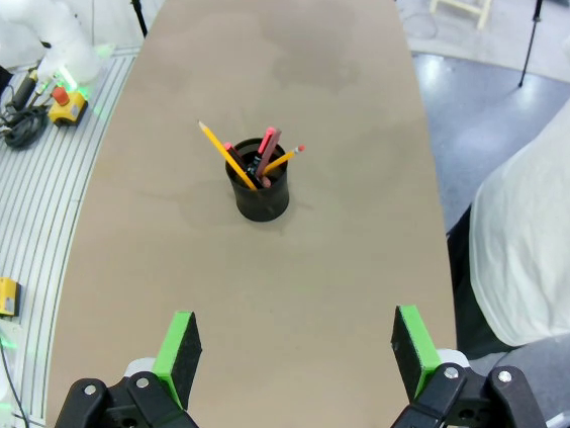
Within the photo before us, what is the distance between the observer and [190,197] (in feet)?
1.874

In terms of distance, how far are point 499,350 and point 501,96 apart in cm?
185.5

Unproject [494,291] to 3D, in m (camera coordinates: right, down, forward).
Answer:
(0.361, 0.134, 0.551)

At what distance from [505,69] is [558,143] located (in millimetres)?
2167

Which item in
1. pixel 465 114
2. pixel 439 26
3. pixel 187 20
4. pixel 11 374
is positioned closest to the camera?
pixel 11 374

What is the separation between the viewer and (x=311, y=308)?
0.492m

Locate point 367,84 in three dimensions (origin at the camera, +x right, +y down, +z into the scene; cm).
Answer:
(15.9, -25.1, 66.9)

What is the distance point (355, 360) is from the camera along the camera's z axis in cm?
45.7

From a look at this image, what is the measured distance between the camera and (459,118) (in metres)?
1.835

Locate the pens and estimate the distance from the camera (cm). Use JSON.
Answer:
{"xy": [269, 146], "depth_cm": 46.3}

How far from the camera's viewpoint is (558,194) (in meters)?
0.402

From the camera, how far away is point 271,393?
442 millimetres

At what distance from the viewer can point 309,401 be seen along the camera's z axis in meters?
0.436

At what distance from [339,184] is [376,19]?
1.554 feet

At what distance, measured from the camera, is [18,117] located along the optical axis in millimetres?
802

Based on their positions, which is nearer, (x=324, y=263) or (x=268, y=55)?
(x=324, y=263)

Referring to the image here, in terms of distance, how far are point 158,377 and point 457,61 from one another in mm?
2490

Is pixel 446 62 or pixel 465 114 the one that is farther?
pixel 446 62
